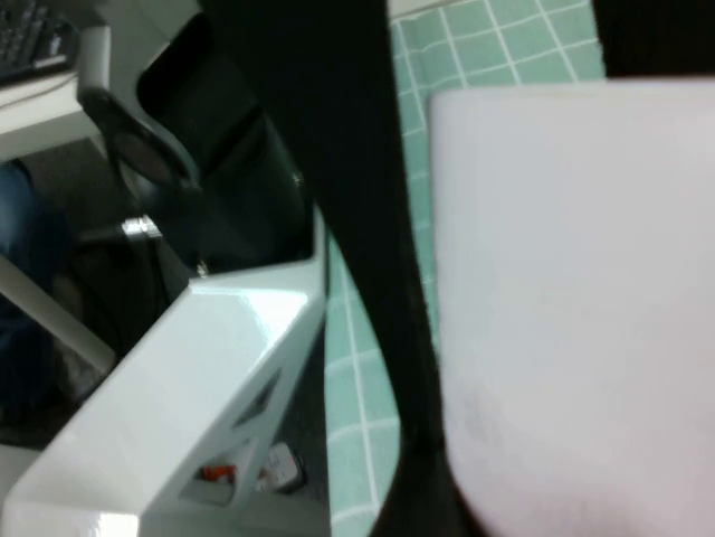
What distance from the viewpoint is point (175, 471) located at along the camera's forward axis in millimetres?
497

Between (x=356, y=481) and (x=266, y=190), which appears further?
(x=266, y=190)

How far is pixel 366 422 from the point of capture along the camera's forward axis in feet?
1.322

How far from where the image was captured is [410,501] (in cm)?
8.7

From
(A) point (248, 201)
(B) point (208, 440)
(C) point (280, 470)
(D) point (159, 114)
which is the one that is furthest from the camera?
(C) point (280, 470)

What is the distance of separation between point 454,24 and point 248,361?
348 mm

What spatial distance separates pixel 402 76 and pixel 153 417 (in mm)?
342

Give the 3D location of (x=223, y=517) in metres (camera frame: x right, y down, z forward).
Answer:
(-0.106, 0.204, 0.577)

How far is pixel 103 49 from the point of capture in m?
0.354

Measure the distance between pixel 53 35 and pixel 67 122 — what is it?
0.299 ft

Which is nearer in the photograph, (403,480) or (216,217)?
(403,480)

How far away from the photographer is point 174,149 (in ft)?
1.145

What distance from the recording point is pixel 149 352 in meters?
0.500

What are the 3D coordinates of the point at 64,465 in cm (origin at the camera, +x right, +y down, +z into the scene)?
(-21.7, 14.3, 51.8)

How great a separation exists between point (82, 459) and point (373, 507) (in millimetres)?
257

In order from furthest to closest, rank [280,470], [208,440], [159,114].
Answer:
1. [280,470]
2. [208,440]
3. [159,114]

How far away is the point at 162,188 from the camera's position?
0.418 m

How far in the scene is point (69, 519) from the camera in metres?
0.511

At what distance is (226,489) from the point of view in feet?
1.879

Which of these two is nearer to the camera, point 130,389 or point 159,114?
point 159,114

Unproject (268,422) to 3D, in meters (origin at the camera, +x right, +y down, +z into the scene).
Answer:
(-0.063, 0.114, 0.532)

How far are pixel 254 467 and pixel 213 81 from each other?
327 mm
